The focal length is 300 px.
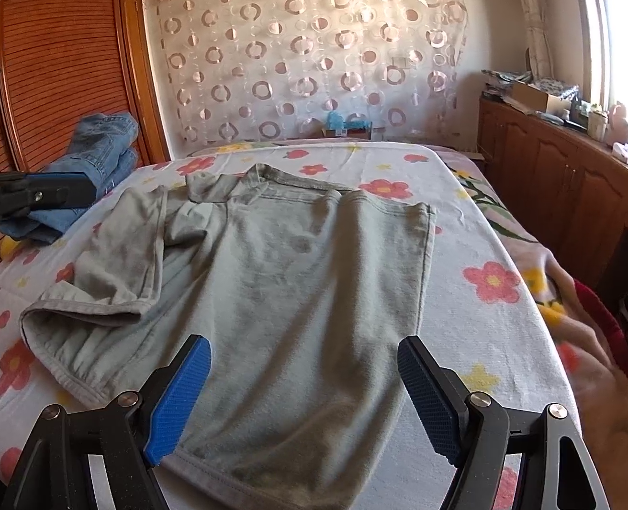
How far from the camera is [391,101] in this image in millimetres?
1822

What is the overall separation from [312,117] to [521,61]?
1.59 meters

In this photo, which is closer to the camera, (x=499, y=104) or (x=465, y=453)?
(x=465, y=453)

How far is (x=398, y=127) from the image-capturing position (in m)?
1.90

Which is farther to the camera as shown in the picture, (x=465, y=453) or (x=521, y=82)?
(x=521, y=82)

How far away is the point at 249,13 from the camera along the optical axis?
5.125 ft

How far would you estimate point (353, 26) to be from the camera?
1.58 meters

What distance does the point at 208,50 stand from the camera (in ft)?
5.67

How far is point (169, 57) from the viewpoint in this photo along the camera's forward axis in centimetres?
175.1

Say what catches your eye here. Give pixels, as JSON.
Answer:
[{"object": "flowered bed sheet", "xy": [465, 205]}]

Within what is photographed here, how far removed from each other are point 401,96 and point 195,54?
146.6 cm

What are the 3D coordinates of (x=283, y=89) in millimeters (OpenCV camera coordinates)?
(-196, -1128, 1876)

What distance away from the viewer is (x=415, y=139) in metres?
1.91

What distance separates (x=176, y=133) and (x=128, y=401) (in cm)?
248.4

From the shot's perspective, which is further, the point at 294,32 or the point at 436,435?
the point at 294,32

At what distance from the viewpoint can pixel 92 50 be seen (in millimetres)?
786

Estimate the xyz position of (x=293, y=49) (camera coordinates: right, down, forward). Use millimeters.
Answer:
(-124, -1363, 1711)

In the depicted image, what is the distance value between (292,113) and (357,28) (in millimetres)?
757
